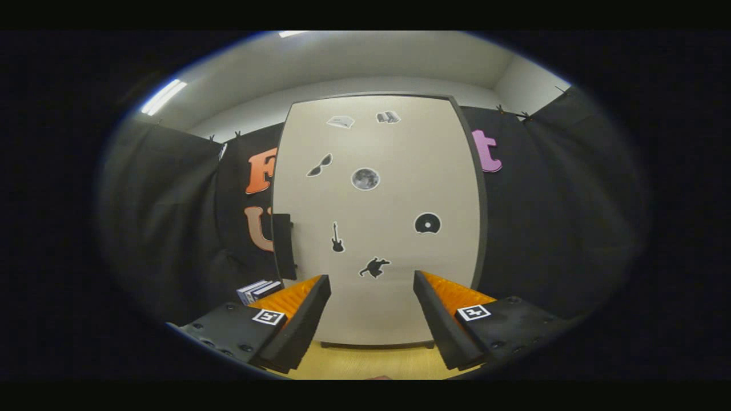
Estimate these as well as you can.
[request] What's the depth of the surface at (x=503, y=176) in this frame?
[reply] 0.791 m
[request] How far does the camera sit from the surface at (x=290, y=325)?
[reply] 0.080 m
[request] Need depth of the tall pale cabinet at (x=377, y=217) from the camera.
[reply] 0.314 m
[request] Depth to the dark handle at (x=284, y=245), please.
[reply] 0.298 m
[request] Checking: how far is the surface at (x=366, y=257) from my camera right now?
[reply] 0.311 m
